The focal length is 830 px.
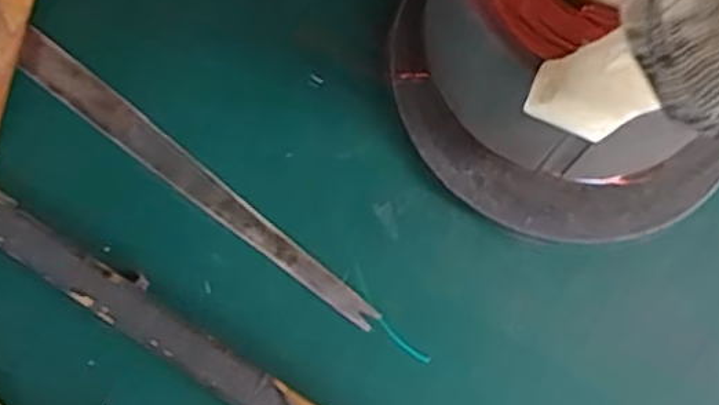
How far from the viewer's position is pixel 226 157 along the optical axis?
1.474 feet

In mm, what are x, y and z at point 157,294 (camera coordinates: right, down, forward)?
(-103, 46, 425)

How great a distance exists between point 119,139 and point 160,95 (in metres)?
0.034

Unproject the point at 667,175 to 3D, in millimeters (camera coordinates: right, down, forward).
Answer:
(163, -15, 439)

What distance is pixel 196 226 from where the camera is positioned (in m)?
0.450

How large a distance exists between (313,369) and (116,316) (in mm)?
102

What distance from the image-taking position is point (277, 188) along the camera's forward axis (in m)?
0.449

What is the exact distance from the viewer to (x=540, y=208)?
1.430 ft

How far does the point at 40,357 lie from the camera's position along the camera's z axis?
0.417 metres

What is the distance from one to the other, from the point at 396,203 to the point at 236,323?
0.106 m

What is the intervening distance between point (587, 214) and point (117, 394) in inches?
10.21

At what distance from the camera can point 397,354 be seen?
1.408 feet

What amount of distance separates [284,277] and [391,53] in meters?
0.138

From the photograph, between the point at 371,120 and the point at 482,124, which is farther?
the point at 371,120

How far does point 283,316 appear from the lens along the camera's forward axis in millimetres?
435

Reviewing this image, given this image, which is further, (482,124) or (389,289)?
(389,289)

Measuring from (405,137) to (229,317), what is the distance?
13.6 centimetres

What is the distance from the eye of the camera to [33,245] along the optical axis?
0.417 meters

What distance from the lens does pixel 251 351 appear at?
42.1 cm

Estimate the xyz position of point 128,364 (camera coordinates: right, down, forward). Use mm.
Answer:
(-118, 82, 427)
